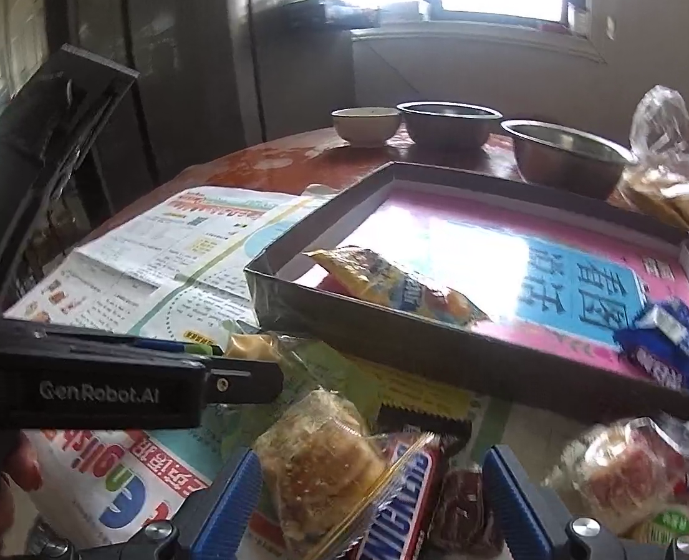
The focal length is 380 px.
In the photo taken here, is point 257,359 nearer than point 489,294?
Yes

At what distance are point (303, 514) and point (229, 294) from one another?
7.10 inches

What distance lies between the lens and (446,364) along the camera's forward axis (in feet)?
0.57

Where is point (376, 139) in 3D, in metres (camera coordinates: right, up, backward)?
(0.047, 0.225, -0.578)

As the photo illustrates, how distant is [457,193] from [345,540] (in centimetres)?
32.0

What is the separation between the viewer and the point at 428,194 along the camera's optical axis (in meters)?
0.36

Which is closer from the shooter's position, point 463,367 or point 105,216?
point 463,367

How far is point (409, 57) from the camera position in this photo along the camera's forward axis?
1255mm

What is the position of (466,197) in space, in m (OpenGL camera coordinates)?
(0.114, 0.082, -0.349)

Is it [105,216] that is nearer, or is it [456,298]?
[456,298]

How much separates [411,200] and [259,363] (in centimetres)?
24.3

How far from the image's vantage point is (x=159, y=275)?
0.30 m

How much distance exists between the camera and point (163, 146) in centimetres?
113.2

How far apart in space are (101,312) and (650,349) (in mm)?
380

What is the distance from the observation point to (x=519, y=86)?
1.14m

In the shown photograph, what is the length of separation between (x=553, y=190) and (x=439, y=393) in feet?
0.79

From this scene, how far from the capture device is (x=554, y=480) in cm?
10.7

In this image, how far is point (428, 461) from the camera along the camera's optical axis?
0.13 m

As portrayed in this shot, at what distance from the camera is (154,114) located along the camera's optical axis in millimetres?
1078

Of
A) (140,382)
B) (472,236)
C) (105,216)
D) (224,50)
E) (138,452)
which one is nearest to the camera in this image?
(140,382)

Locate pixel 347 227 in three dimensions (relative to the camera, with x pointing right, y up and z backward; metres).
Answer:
(0.002, 0.042, -0.302)

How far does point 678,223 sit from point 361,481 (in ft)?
1.48

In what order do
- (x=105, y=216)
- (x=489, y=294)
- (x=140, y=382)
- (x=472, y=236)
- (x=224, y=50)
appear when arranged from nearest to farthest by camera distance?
1. (x=140, y=382)
2. (x=489, y=294)
3. (x=472, y=236)
4. (x=224, y=50)
5. (x=105, y=216)
